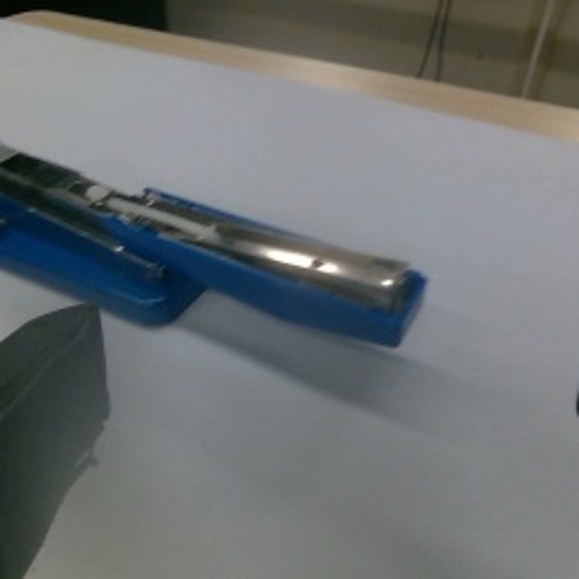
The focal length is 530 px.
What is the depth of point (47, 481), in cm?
6.9
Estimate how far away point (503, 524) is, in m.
0.138
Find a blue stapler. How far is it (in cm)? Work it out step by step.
Pixel: (145, 247)
Edge pixels: (146, 324), (187, 200)
Apparent size = √((187 − 146)² + (324 − 200)²) = 131 px
Real size ≈ 4.7 cm
Distance from the camera = focal length × real size ÷ apparent size = 530 × 4.7 ÷ 131 = 19.0 cm
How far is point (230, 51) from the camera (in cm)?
47.1
